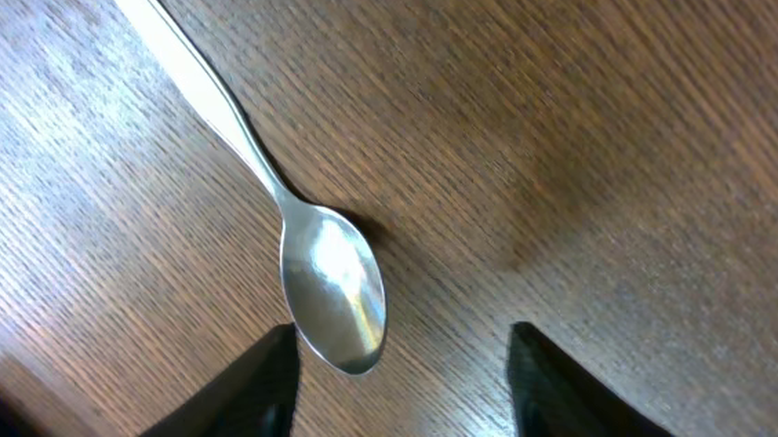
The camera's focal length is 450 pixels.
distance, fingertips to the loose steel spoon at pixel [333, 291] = 3.0 cm
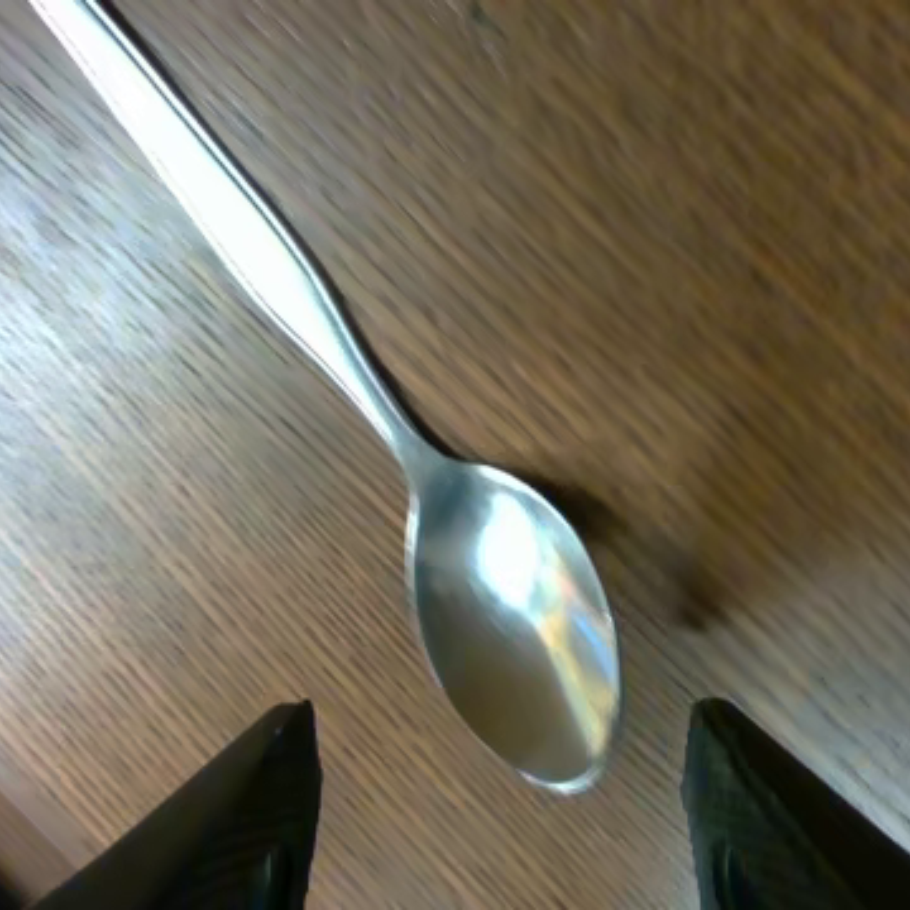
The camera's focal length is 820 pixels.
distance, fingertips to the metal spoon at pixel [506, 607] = 1.9 cm
